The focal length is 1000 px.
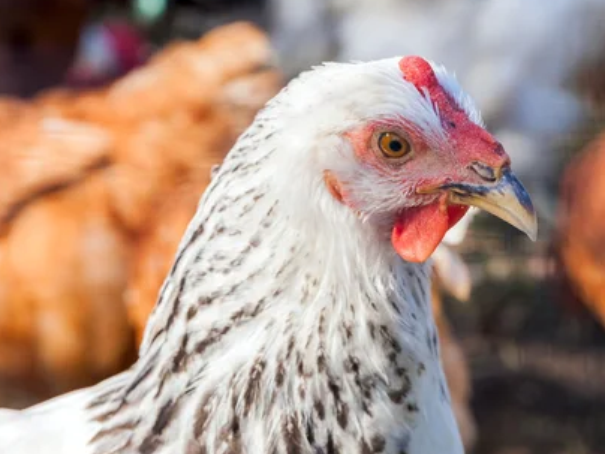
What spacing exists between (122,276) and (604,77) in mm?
2359

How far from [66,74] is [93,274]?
149 centimetres

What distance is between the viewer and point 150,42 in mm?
5058

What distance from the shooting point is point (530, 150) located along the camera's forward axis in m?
3.48

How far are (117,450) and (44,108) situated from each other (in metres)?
1.50

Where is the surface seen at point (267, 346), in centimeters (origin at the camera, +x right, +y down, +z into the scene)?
(-4, 14, 115)

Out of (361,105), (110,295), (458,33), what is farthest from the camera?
(458,33)

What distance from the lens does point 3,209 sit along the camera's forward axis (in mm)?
2336

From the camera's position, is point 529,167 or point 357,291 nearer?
point 357,291

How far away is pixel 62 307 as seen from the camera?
2.25 meters

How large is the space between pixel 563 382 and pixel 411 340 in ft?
6.53

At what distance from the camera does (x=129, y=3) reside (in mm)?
5331

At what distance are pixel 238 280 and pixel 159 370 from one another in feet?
0.53

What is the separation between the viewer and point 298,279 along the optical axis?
113cm

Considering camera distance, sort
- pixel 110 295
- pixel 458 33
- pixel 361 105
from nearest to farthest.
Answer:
pixel 361 105
pixel 110 295
pixel 458 33

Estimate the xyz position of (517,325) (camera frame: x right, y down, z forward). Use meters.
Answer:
(0.71, 0.33, 3.29)

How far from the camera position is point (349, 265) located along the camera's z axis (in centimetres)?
113

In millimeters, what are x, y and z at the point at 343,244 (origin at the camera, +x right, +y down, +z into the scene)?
(47, 20, 1128)

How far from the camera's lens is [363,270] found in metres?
1.14

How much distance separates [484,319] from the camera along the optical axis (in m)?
3.32

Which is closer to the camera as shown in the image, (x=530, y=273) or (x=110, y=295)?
(x=110, y=295)

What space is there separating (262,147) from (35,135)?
1.40 meters
